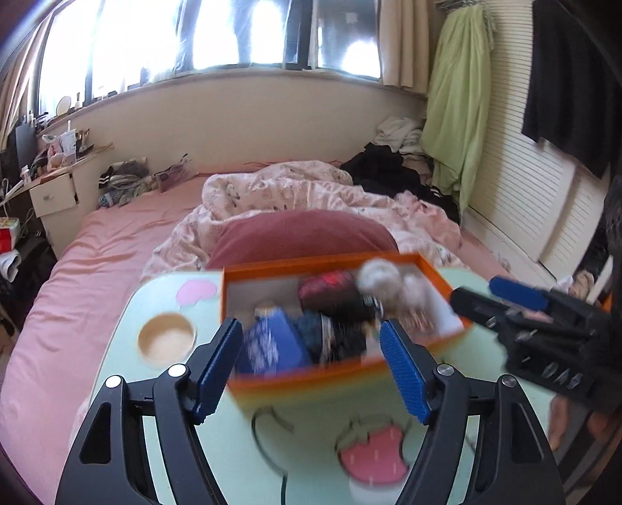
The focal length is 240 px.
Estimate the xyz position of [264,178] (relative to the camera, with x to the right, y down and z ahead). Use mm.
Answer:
(-151, -275, 757)

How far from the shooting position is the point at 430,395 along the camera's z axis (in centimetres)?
6.2

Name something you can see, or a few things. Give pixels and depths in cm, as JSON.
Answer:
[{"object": "orange box", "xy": [311, 383], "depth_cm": 15.4}, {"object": "mint-green counter", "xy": [128, 311], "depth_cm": 24.6}]

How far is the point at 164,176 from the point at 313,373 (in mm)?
1226

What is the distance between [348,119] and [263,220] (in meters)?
1.058

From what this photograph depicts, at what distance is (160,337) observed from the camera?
23.2 centimetres

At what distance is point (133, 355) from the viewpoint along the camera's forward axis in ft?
0.653

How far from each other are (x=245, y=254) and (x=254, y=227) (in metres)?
0.057

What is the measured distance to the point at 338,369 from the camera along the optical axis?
15.3 centimetres

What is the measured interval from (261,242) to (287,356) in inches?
8.49

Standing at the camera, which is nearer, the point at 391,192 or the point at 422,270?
the point at 422,270

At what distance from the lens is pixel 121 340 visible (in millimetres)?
209

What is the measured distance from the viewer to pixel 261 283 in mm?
246

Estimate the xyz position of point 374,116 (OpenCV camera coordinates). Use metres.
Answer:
(0.363, -0.812, 1.134)

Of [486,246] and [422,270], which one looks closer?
[422,270]

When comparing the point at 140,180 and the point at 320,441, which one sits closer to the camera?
the point at 320,441

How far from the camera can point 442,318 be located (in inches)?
9.38

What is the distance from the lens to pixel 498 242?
0.822 metres
